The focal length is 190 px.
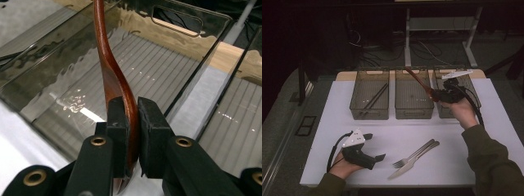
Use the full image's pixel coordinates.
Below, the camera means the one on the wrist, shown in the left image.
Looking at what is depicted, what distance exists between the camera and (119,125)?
0.074 meters

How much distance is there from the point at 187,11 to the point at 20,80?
0.803 ft

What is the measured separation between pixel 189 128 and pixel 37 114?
20.2cm

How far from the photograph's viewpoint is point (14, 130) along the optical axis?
23.3cm

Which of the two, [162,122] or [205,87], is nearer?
[162,122]

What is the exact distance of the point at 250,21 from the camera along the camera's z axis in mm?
1445

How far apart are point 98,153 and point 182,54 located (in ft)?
0.955

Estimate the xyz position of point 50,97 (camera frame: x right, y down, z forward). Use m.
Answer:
(-0.114, -0.001, 0.249)

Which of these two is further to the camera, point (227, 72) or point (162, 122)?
point (227, 72)

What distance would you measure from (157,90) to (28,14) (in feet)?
0.966

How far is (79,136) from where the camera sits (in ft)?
0.759

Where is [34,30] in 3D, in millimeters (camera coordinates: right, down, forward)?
(-195, -138, 356)

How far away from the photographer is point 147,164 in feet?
0.244

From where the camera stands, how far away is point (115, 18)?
0.297 m

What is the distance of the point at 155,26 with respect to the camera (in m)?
0.326

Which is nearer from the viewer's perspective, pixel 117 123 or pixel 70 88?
pixel 117 123

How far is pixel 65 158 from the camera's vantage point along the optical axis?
0.213m

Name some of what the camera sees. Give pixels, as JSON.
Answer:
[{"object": "wooden spoon", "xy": [112, 68]}]
